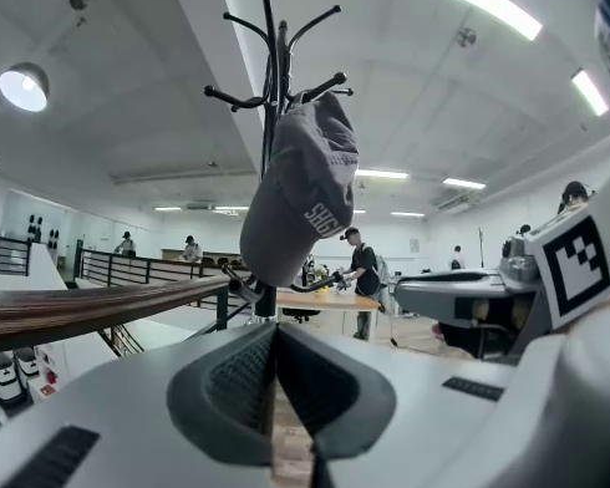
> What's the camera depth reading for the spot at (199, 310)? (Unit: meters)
It's about 3.223 m away.
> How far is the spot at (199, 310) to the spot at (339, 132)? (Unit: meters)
My estimate is 3.932 m.
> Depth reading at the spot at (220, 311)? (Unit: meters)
I'd say 0.877 m.
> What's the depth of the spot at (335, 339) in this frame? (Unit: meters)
Estimated at 0.091 m.
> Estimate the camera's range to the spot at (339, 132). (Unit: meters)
Estimated at 0.216 m.
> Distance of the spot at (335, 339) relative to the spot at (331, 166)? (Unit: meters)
About 0.167 m, straight-line.
